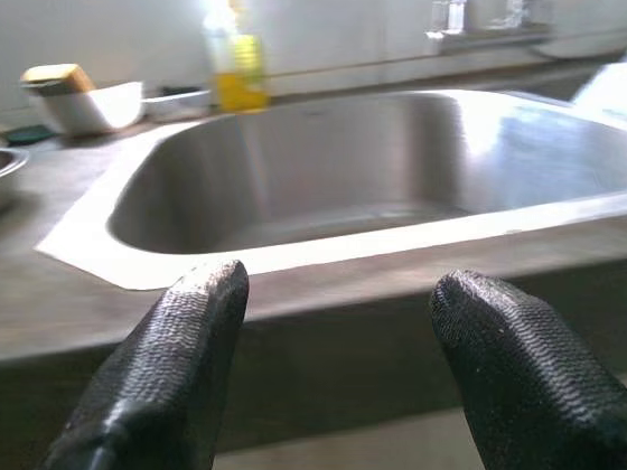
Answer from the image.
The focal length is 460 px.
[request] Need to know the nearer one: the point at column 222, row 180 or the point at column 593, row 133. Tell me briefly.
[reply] Looks like the point at column 593, row 133.
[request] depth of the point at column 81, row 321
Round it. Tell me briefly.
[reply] Its depth is about 20 centimetres.
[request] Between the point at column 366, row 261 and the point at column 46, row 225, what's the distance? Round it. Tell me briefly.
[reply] Just about 23 centimetres.
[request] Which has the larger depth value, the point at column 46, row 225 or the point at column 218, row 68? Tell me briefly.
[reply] I'd go with the point at column 218, row 68.
